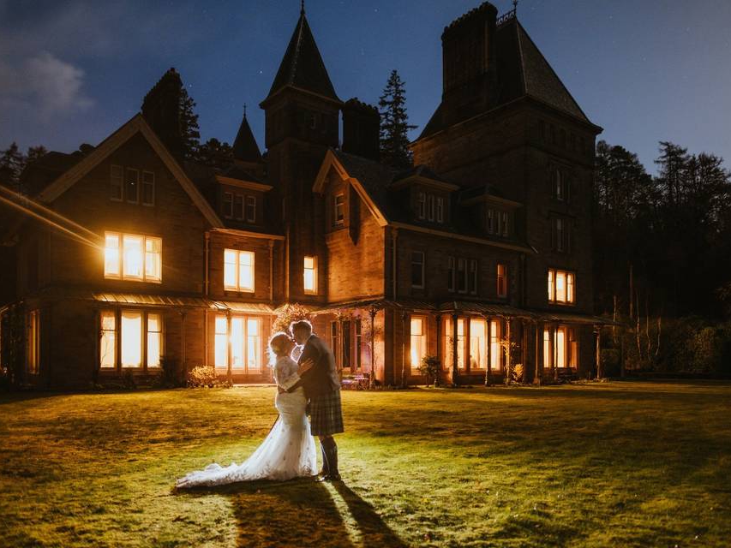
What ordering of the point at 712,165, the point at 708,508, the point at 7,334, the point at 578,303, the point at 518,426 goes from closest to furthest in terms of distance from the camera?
the point at 708,508, the point at 518,426, the point at 7,334, the point at 578,303, the point at 712,165

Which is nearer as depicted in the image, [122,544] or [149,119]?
[122,544]

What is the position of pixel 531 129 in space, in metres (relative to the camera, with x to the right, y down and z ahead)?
(8.72, -7.57, 32.21)

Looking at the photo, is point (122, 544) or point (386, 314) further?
point (386, 314)

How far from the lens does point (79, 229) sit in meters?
23.0

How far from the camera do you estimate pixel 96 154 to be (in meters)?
23.4

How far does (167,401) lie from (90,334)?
6245 mm

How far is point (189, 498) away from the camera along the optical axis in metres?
6.81

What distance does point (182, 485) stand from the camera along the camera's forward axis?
7195 mm

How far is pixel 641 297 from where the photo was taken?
49653 millimetres

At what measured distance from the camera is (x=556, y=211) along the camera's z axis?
3392cm

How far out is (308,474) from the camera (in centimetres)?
803

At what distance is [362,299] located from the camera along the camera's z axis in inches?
1082

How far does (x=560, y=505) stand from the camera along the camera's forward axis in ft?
21.5

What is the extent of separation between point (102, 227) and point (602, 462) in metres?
20.4

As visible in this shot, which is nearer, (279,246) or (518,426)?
(518,426)

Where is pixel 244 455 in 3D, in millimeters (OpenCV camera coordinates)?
(-1817, 2741, 9349)

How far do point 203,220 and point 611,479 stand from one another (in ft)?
70.8

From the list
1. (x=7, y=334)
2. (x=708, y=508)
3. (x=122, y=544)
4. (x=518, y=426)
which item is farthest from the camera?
(x=7, y=334)

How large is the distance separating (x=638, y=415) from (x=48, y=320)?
63.1 feet

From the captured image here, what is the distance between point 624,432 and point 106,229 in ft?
64.5

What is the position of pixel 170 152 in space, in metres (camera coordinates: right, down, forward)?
(-8.72, -5.44, 27.94)

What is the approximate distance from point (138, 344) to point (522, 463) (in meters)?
18.9
